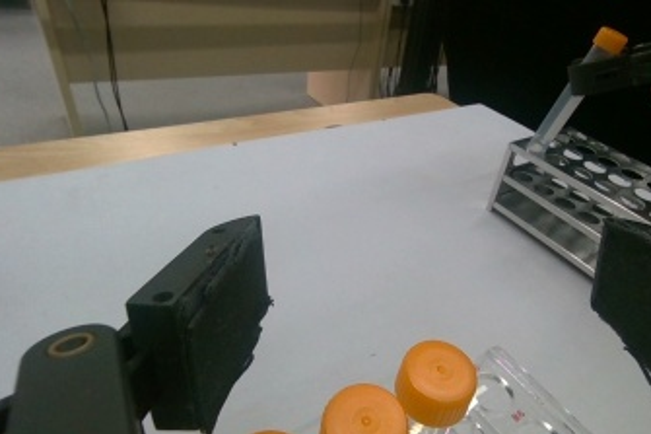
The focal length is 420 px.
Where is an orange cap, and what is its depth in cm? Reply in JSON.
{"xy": [436, 380], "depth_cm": 11.0}
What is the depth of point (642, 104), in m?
1.019
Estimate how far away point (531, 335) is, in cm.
29.4
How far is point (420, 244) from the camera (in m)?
0.356
